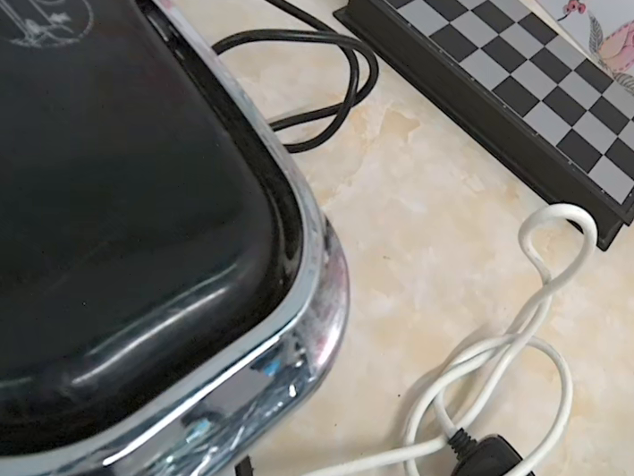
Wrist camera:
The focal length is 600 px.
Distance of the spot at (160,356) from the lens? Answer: ~120 mm
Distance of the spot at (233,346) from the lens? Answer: ~123 mm
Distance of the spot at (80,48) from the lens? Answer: ~143 mm
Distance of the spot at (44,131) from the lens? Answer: ~131 mm
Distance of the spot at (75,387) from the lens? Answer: ~114 mm
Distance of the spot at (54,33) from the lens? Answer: ~143 mm
